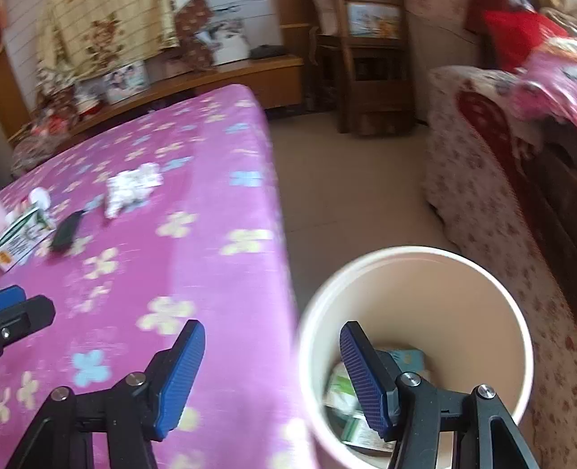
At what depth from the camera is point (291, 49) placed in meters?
1.36

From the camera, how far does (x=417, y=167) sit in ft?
3.45

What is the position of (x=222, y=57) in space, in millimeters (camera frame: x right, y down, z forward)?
(-350, -1010, 1300)

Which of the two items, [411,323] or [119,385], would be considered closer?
[119,385]

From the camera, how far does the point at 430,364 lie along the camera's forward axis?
1.233 ft

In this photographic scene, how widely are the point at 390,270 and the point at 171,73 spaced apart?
5.286 ft

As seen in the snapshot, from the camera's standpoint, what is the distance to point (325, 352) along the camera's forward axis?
1.109ft

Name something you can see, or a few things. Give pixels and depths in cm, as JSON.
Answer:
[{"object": "white bucket", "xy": [490, 281], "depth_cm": 25.5}]

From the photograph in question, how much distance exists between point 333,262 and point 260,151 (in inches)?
18.18

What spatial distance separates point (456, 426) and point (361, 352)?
0.04m

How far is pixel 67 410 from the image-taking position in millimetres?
47

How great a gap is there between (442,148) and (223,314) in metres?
0.76

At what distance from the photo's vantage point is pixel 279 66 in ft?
3.84

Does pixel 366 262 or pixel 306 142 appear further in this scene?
pixel 306 142

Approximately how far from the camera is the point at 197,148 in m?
0.39

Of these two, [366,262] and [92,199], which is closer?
[366,262]

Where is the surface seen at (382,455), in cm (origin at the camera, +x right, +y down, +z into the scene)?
(14.4, 31.6, 28.9)

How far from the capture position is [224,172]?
32.0 cm
